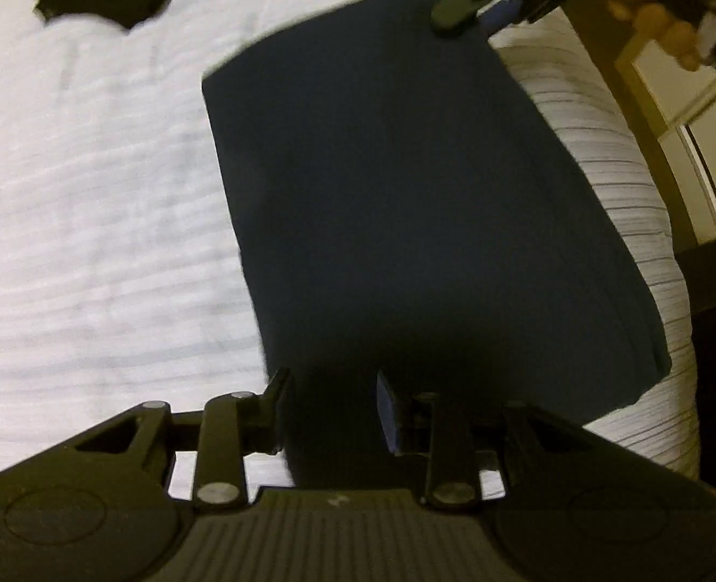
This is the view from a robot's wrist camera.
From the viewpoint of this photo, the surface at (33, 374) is 24 cm away.
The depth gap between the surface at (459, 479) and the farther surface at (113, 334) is 18 cm.
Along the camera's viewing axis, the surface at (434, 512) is 6 cm out.
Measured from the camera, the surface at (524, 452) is 7 cm away.
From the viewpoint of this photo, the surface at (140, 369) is 25 cm away.
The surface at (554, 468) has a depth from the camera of 6 cm.
